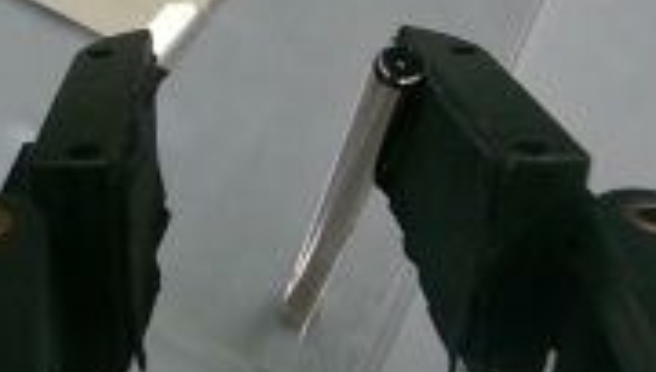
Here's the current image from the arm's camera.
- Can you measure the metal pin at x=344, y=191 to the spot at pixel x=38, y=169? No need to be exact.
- 5 centimetres.
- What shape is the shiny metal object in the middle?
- A long, thin cylinder
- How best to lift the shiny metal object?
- Hold it gently by its sides
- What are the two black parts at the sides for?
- Gripping objects
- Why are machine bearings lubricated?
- To reduce friction and wear
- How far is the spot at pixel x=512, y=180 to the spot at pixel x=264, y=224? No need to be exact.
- 8 centimetres.
